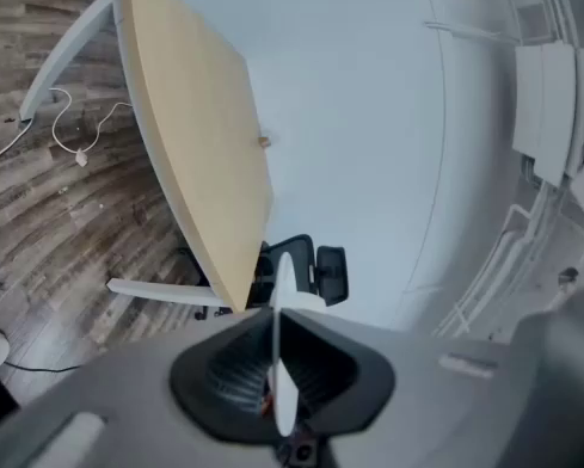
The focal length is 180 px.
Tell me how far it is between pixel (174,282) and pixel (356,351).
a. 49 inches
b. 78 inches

a.

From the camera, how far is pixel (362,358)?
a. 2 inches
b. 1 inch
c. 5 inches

a.

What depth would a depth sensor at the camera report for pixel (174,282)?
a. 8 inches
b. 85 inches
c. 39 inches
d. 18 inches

c.

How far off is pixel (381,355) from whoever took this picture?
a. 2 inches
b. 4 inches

a.

